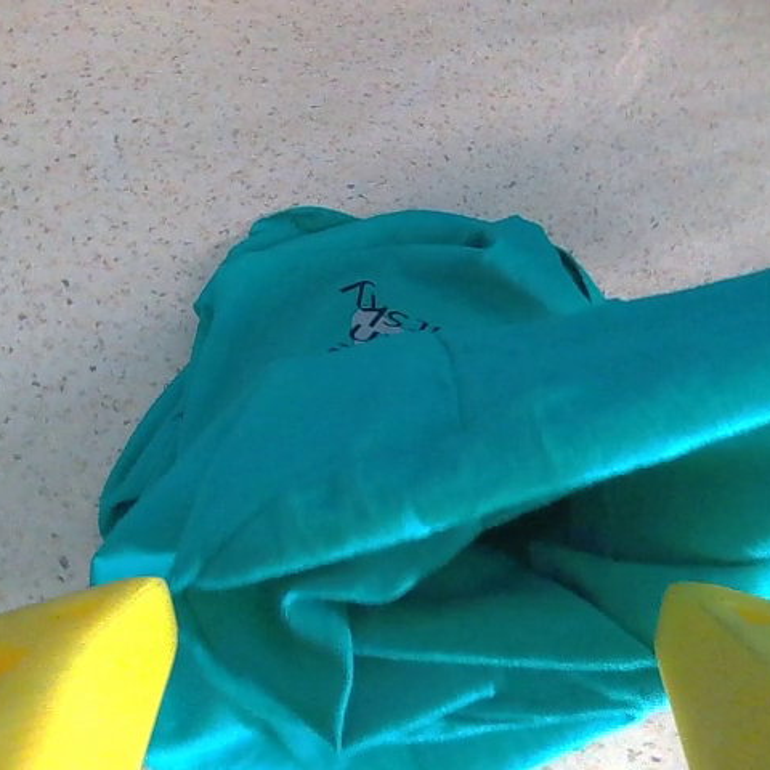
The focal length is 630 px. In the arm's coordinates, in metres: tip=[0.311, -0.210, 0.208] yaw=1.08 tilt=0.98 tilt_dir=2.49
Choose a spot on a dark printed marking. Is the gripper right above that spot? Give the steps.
Dark printed marking: at (382, 315)
Going straight down, the gripper lands at: (309, 679)
Gap right in the image: about 0.020 m
Gap up in the image: about 0.162 m
Image right, in the arm's axes = (cos(yaw), sin(yaw)) = (cos(1.08), sin(1.08)) = (0.471, 0.882)
Image up, in the arm's axes = (-sin(yaw), cos(yaw)) = (-0.882, 0.471)
Move = gap right * image right + gap up * image up = 0.020 * (0.471, 0.882) + 0.162 * (-0.882, 0.471) = (-0.133, 0.094) m
New position = tip + move = (0.311, -0.210) + (-0.133, 0.094) = (0.178, -0.116) m
Distance to move = sqrt((-0.133)^2 + 0.094^2) = 0.163 m
Lined up (within 0.02 m)? 0.163 >= 0.02, so no
